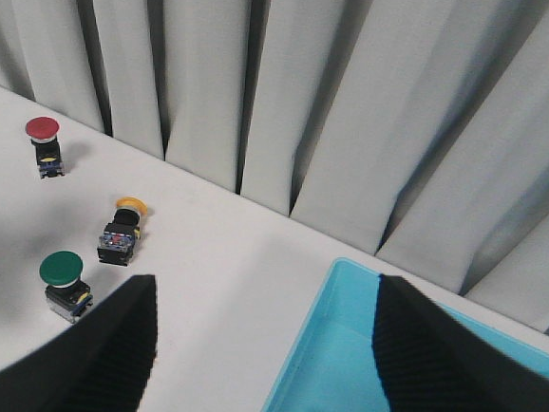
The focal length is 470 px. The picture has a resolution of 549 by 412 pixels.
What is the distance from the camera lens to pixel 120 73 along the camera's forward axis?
1.890ft

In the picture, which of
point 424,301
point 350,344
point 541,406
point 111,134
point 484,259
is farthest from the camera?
point 111,134

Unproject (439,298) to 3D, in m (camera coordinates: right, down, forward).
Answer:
(0.207, 0.116, 0.597)

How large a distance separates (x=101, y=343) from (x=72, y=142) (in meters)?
0.653

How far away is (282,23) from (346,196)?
0.220 metres

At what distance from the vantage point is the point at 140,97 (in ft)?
1.963

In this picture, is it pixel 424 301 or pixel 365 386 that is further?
pixel 365 386

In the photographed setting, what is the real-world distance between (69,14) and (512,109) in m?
0.498

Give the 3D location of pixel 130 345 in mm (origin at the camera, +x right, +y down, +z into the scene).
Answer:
(-29, 28, 94)

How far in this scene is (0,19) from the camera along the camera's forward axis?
2.132 ft

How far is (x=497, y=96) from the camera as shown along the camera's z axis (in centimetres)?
40.4

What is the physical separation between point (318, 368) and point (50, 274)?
0.934 ft

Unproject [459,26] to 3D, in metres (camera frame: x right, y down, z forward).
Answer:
(0.149, -0.145, 0.380)

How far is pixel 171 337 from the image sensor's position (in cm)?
50.1

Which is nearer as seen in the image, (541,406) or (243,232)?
(541,406)

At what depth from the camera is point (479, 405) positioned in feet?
0.222

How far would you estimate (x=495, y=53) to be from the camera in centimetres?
40.8

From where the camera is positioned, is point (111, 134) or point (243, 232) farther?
point (111, 134)

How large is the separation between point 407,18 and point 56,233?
0.452 metres

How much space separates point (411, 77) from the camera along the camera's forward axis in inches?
16.33

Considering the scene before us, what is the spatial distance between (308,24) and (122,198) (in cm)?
30.6

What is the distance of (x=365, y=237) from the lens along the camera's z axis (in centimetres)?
60.8

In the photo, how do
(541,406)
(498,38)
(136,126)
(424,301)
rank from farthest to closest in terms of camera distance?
(136,126) > (498,38) > (424,301) > (541,406)
